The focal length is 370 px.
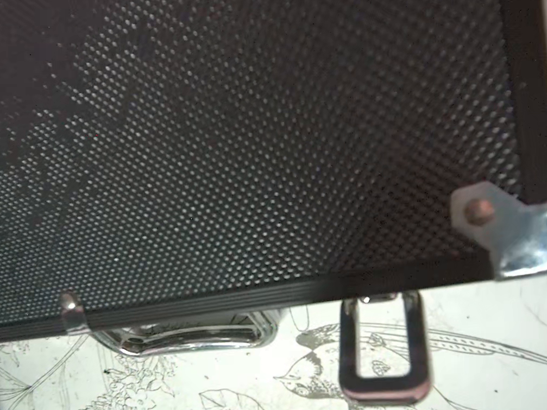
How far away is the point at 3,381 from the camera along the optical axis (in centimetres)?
26.5

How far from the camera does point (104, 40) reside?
108 millimetres

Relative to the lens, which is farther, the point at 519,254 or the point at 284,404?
the point at 284,404

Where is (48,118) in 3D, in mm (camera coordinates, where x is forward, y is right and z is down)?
(121, -71, -25)

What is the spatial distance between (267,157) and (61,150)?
70mm

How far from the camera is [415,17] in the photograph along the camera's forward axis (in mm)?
79

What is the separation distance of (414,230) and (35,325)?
143mm

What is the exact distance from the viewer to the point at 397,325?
154 mm

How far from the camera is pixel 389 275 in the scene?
0.291 feet

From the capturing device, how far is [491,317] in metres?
0.14

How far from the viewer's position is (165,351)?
0.19 m

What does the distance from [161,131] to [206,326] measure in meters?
0.11

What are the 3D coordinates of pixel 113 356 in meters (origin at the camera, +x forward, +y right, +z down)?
(0.220, -0.097, 0.087)

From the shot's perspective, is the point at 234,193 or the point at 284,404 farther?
the point at 284,404

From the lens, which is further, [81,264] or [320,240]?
[81,264]

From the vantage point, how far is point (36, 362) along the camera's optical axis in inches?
9.74

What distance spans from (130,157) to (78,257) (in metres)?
0.04

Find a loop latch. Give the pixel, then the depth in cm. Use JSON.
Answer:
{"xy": [386, 351], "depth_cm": 15.8}
